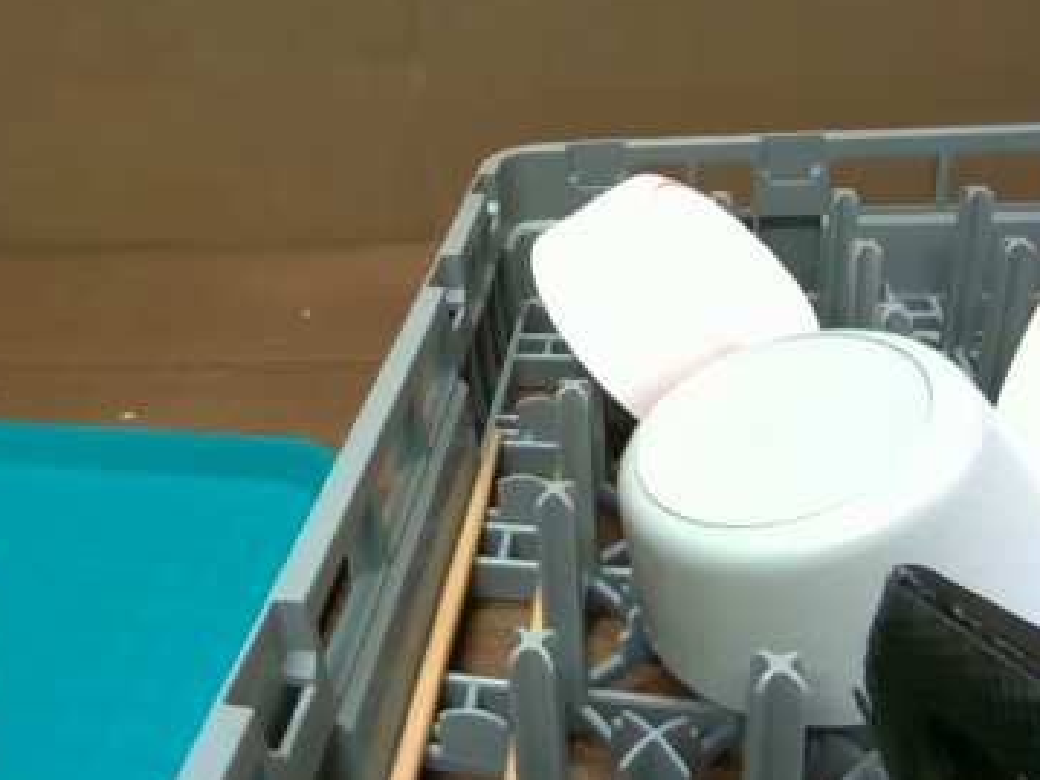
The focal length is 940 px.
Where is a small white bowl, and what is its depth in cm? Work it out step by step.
Location: (821, 465)
Opposite edges: (647, 612), (1000, 435)
Span in the image = sqrt((1000 - 647)^2 + (612 - 435)^2) = 395 px
True span: about 9.9 cm
Depth = focal length * true span / span in the image = 940 * 9.9 / 395 = 23.6 cm
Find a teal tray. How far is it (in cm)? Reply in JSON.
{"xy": [114, 532], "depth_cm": 40.1}
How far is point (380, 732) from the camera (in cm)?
25.3
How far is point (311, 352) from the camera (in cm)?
52.9
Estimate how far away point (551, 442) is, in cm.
39.4
